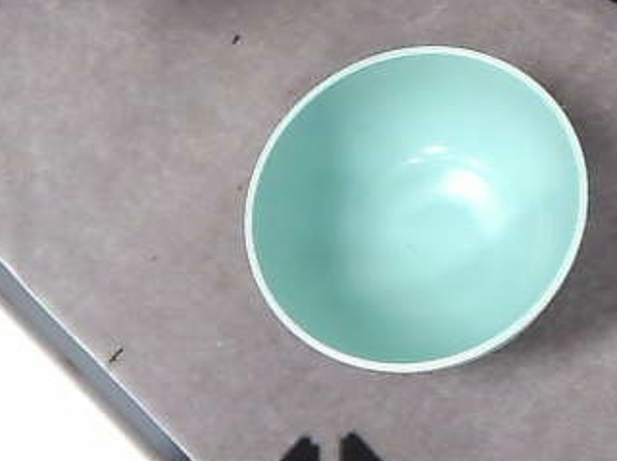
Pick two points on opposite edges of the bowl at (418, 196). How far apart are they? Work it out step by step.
True size: about 12.4 cm
Edges: (245, 209), (585, 209)
Apparent size = 585 - 245 = 340 px
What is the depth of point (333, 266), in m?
0.35
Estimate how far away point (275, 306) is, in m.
0.31
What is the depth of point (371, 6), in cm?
39.5
